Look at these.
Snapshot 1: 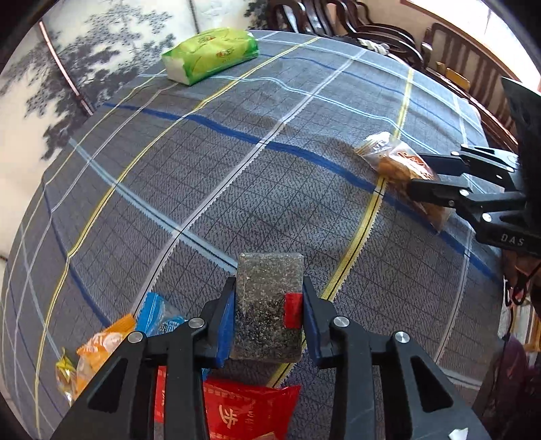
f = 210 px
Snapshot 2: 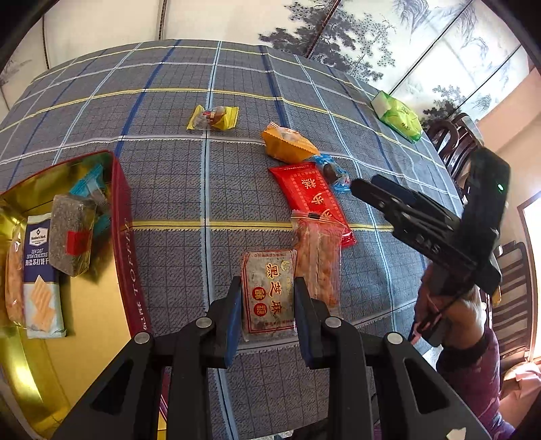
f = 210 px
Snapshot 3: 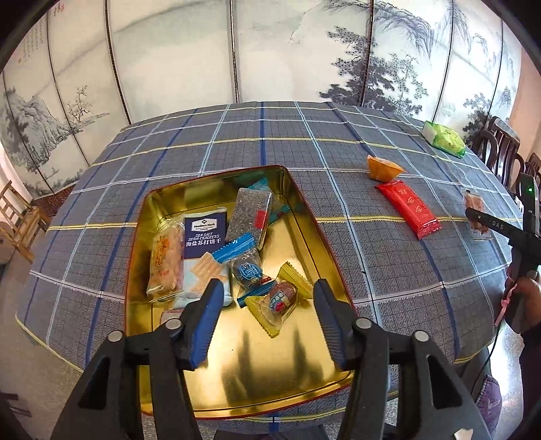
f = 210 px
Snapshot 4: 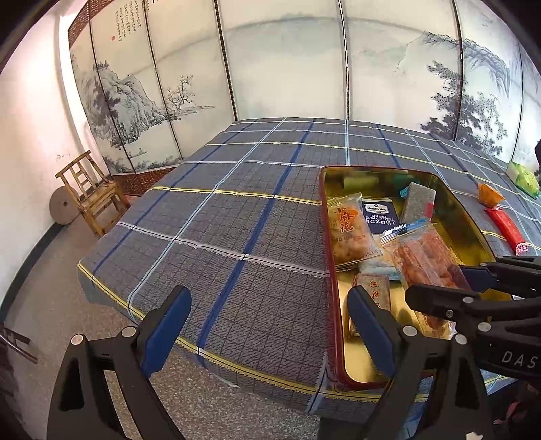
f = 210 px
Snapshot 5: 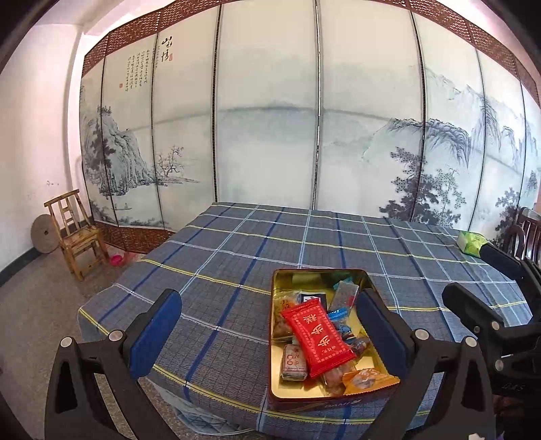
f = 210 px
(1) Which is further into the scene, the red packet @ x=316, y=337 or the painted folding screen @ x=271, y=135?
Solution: the painted folding screen
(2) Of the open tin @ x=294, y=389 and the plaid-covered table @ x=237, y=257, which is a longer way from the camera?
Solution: the plaid-covered table
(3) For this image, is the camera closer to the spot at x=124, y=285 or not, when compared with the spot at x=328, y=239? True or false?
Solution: true
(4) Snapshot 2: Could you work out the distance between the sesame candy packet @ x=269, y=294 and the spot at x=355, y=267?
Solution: around 13.6 centimeters
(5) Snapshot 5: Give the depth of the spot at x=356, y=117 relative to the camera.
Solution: around 73.6 centimeters
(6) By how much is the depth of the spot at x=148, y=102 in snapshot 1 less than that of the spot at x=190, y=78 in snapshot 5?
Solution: 59.3 centimeters
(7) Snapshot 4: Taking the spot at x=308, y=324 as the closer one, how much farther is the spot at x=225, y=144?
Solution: around 34.8 centimeters
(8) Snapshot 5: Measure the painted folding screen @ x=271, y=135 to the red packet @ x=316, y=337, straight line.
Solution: around 83.9 centimeters
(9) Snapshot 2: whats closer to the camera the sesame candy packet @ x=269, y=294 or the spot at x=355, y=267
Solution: the sesame candy packet @ x=269, y=294
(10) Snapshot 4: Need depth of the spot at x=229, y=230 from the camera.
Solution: around 24.9 centimeters
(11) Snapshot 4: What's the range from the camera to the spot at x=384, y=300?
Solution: around 13.5 centimeters
